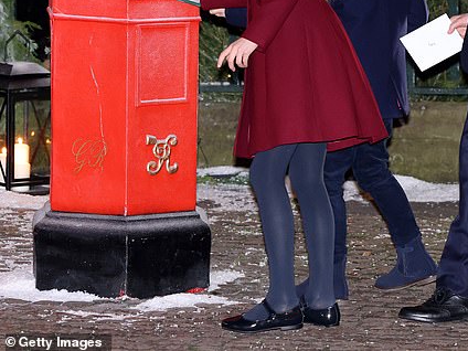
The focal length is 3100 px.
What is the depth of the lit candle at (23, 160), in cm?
1606.2
